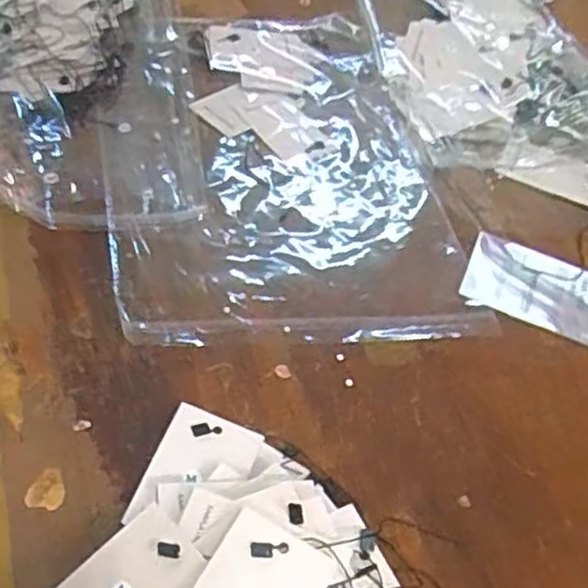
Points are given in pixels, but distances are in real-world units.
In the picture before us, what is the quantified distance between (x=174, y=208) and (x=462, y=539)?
0.285 metres

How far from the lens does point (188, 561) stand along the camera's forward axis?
0.317 metres

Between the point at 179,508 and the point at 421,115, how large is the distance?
40.3cm

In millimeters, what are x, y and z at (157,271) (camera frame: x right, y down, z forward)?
(-94, -14, 475)

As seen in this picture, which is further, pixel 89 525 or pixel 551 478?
pixel 551 478

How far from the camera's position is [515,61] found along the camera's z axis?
0.679 meters

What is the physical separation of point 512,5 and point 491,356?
39.4 cm

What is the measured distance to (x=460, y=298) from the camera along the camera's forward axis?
1.704 feet

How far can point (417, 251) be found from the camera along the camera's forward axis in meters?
0.542

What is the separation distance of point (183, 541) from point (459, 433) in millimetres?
194

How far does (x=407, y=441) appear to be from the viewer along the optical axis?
1.416ft

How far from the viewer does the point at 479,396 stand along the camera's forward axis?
0.465 meters

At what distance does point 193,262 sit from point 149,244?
0.033 metres

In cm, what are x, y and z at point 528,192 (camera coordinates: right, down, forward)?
(17.1, -7.1, 61.1)

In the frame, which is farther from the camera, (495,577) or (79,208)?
(79,208)

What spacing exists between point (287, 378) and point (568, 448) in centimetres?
16.9

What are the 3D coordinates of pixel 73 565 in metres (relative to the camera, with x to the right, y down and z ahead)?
(-0.106, 0.133, 0.316)

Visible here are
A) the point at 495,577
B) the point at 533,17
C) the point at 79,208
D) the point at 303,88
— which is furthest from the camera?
the point at 533,17

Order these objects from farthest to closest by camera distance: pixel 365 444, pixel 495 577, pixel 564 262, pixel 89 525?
pixel 564 262, pixel 365 444, pixel 495 577, pixel 89 525

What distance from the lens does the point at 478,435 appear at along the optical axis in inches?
17.57

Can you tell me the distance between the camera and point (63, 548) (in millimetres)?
325

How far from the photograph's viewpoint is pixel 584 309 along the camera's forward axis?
53.9 cm

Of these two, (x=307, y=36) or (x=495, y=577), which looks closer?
(x=495, y=577)
